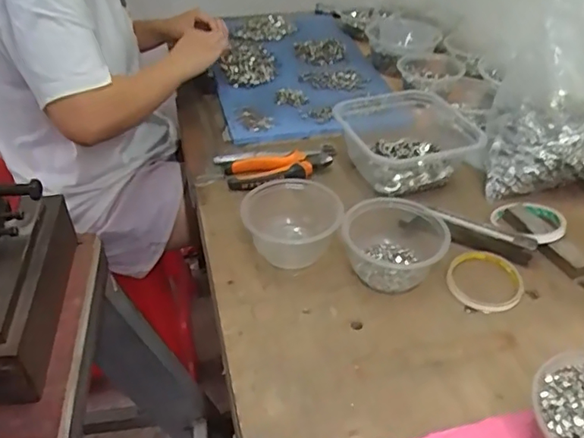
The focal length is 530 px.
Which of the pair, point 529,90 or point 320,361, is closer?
point 320,361

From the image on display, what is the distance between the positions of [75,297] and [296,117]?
0.436m

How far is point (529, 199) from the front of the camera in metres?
0.732

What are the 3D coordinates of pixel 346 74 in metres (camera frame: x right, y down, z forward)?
(0.100, -0.266, 0.976)

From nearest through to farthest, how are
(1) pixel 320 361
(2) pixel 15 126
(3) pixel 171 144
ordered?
(1) pixel 320 361
(2) pixel 15 126
(3) pixel 171 144

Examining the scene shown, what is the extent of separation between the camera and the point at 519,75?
2.437 ft

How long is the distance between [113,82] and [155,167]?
0.226 meters

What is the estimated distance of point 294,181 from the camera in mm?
643

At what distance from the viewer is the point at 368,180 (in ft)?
2.489

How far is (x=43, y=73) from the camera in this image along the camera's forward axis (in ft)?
2.287

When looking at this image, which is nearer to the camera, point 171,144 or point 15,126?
point 15,126

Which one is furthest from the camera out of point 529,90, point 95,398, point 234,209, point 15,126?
point 95,398

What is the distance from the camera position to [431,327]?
0.553 m

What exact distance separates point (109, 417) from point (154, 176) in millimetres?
485

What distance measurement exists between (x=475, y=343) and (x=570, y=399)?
0.125 m

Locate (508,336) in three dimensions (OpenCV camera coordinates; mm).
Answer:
(224, 122, 547)

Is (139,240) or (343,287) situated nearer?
(343,287)

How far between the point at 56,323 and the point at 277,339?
250mm

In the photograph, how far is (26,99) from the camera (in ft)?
2.623

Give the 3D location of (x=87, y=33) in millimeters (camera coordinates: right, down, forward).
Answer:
(-271, -246, 703)

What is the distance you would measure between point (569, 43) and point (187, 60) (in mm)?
551

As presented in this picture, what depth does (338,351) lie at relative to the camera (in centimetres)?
52.9

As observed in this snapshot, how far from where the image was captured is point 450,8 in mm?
1236
